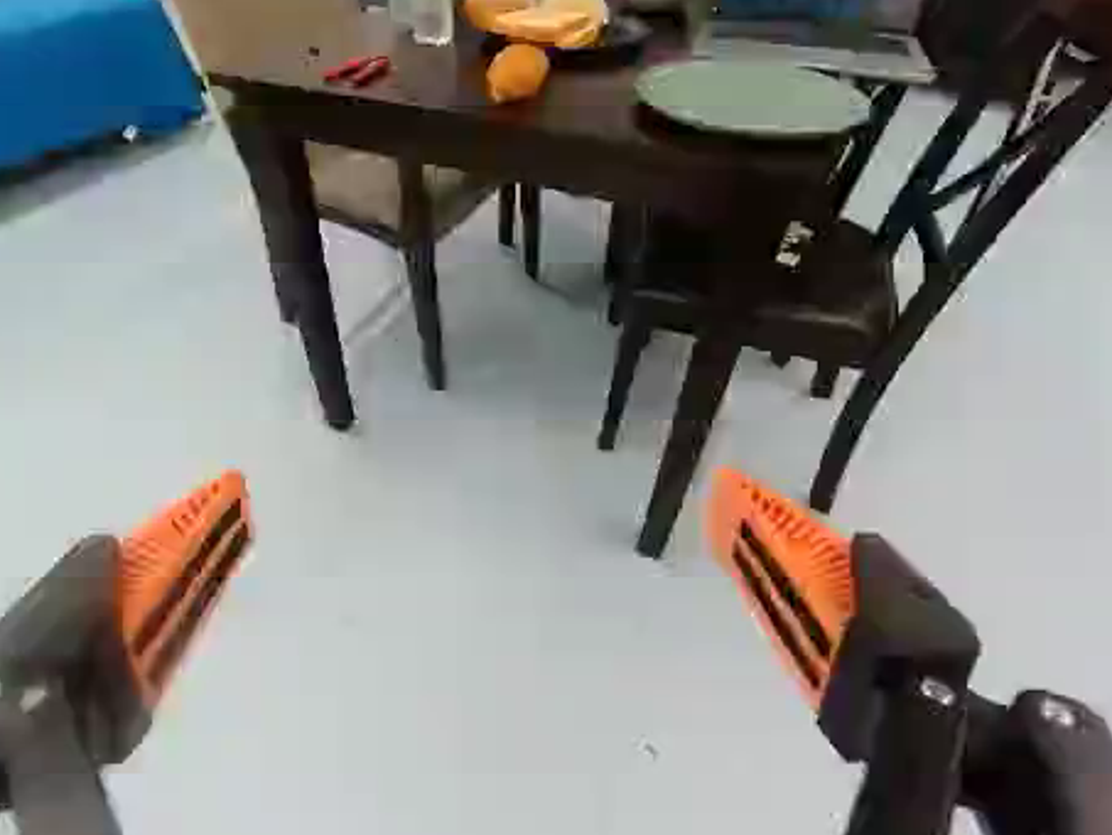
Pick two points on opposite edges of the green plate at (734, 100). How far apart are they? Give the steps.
True size ≈ 24.3 cm
Edge pixels: (636, 94), (866, 108)
Size in pixels = sqrt((866 - 636)^2 + (108 - 94)^2) = 230 px
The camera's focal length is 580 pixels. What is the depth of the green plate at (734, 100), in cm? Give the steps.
Depth = focal length * true size / size in pixels = 580 * 24.3 / 230 = 61.3 cm
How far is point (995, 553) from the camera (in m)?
0.954
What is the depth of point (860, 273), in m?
0.918
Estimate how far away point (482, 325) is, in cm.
145.9
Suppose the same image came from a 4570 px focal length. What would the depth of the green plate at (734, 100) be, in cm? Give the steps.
Depth = focal length * true size / size in pixels = 4570 * 24.3 / 230 = 482.8 cm
